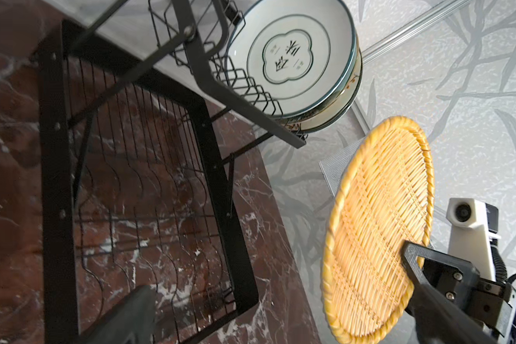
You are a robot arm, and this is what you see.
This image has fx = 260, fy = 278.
Which side of the gripper jaws is the white teal-rimmed plate at (294, 44) on in the image, right or left?
Options: left | right
right
Does the orange woven plate at (382, 212) appear to the left or to the right of the dish rack at (142, 220) in the frame?
Options: right | left
right
Seen from the camera, does the orange woven plate at (382, 212) have to move closer or farther to get over to the white teal-rimmed plate at (294, 44)?
Options: closer | farther
farther
From the camera's viewpoint, does the orange woven plate at (382, 212) sit closer or farther than the dish rack at (142, 220)?
Options: closer | farther
closer
For moving the white teal-rimmed plate at (294, 44) to the dish rack at (142, 220), state the direction in the image: up or down.
Options: down | up
down
